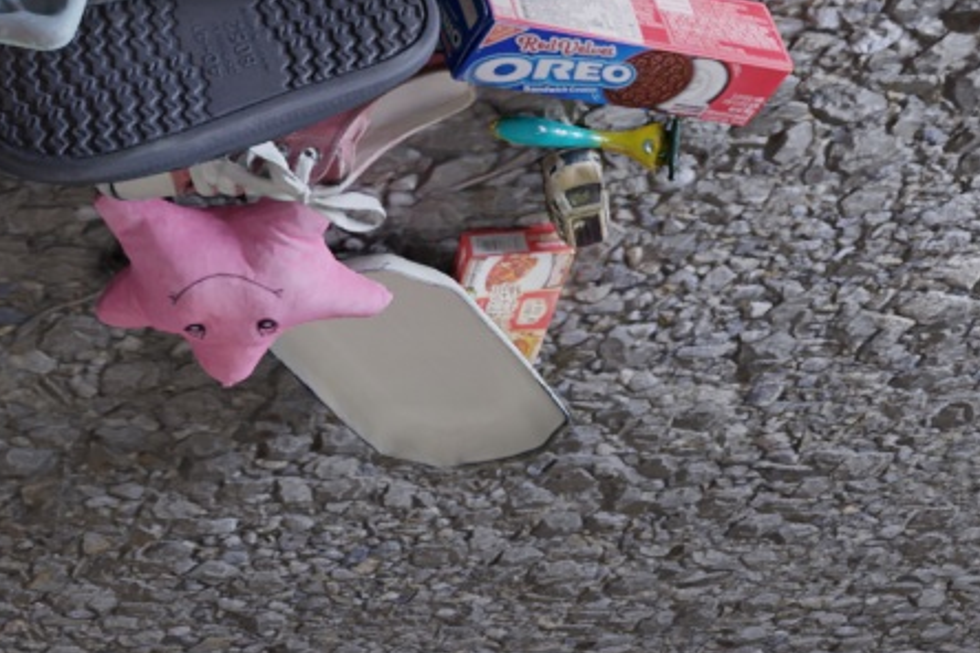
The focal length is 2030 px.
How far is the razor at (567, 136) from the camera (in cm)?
127.3
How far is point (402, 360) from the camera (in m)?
1.41
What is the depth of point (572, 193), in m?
1.30
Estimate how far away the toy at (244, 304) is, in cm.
130.8
